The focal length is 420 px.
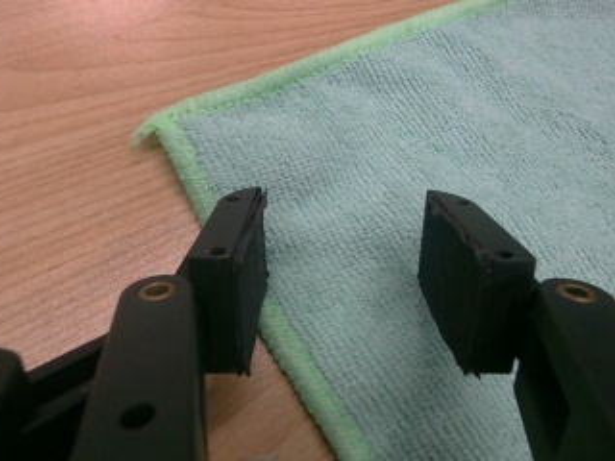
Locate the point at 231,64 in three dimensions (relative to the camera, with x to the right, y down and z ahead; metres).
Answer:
(-0.025, -0.054, 0.136)

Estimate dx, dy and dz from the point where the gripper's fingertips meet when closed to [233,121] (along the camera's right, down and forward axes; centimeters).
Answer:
(-3.3, -3.6, 0.3)

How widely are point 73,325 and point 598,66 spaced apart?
0.695 feet

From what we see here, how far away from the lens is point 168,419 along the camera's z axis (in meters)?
0.049

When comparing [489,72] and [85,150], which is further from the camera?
[489,72]

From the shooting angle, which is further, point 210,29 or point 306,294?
point 210,29

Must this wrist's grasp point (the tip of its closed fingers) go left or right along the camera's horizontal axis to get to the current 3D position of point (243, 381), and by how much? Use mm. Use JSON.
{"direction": "left", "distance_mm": 28}

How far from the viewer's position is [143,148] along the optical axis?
0.387ft

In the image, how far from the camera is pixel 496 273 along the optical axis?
0.231ft

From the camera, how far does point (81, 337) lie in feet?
0.313

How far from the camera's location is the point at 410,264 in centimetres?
10.6

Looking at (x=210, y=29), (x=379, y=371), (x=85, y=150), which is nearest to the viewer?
(x=379, y=371)

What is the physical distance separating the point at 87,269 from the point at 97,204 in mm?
18

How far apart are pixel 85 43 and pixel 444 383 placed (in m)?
0.141

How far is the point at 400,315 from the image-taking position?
100 mm

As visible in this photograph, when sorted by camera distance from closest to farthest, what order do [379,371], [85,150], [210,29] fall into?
1. [379,371]
2. [85,150]
3. [210,29]

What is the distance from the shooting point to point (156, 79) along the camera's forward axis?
128mm

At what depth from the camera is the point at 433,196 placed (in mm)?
96

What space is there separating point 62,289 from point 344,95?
96 millimetres

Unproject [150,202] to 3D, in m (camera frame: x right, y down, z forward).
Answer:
(-0.042, -0.007, 0.112)

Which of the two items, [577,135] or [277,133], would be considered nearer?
[277,133]

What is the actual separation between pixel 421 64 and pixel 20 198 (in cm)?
13.1

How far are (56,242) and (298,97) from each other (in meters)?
0.078

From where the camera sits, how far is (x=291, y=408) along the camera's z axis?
9.7 cm

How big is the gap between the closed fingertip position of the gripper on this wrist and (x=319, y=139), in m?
0.035

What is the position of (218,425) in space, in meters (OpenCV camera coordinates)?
(-0.020, 0.043, 0.093)

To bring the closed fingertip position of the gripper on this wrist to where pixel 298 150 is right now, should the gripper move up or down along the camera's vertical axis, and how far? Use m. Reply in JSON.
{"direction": "up", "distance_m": 0.029}
